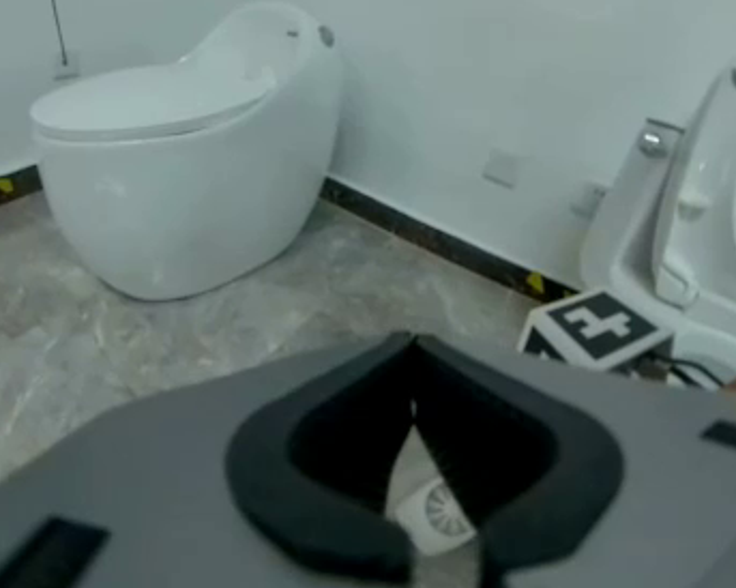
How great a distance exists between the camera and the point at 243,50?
2.025 feet

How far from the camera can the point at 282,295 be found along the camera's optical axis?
79.6 cm

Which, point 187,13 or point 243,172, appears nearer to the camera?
point 243,172

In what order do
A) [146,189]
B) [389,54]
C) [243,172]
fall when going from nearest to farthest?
[146,189] → [243,172] → [389,54]

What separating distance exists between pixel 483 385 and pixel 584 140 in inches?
31.10

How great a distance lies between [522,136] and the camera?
2.193ft

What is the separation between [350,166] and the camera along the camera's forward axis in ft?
3.241

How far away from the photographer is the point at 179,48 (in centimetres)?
92.4

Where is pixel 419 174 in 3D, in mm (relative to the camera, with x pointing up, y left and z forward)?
(340, -148, 881)

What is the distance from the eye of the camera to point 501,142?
27.81 inches

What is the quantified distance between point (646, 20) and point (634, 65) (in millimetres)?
108

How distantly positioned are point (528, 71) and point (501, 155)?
8.83 inches

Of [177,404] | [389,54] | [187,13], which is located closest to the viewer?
[177,404]

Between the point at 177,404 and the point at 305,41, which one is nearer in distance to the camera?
the point at 177,404

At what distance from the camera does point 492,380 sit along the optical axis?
0.083 m

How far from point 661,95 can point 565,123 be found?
9.34 inches

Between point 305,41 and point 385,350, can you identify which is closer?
point 385,350

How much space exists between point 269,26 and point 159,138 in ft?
1.300

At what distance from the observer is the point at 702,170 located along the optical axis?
0.263 metres

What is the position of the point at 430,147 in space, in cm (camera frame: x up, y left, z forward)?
(40.0, -17.0, 81.3)

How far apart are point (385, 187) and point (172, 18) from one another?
103.5 cm

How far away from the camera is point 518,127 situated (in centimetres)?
66.2

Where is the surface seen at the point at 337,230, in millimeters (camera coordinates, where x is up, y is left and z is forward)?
(196, 97, 1015)
